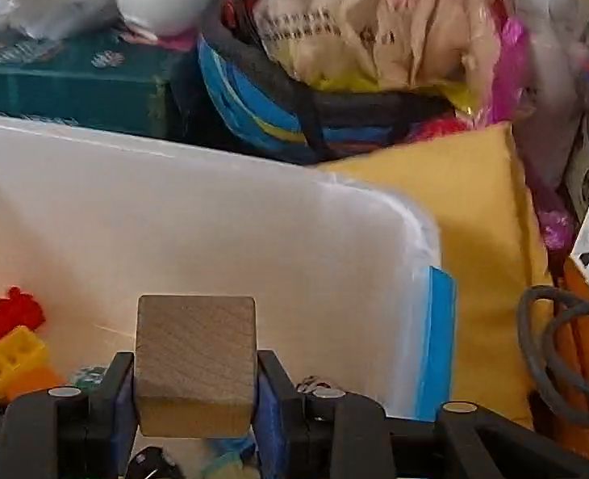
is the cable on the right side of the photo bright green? no, it's grey
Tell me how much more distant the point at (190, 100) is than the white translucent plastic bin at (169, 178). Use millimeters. 229
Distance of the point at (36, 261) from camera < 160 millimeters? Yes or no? No
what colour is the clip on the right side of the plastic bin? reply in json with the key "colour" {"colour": "blue"}
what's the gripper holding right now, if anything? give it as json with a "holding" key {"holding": "wooden block"}
